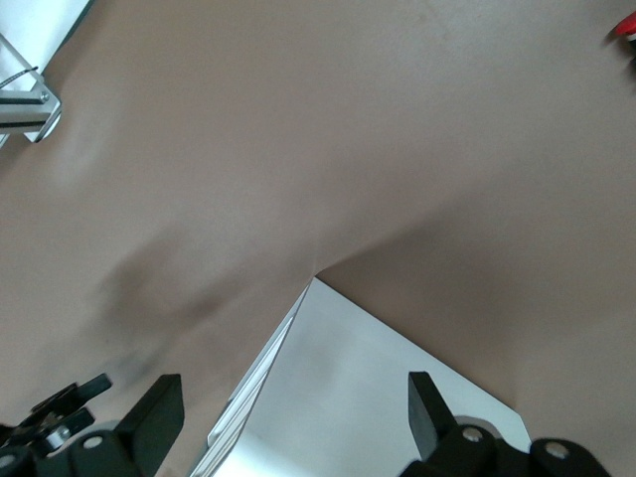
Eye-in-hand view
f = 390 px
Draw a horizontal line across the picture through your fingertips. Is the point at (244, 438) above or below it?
Below
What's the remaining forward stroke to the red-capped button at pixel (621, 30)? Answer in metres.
0.227
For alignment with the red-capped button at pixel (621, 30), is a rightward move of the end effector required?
Yes
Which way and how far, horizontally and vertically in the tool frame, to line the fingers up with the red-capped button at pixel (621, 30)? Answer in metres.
right by 0.300, then up by 0.235
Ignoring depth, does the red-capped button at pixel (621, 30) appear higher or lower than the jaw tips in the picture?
Higher
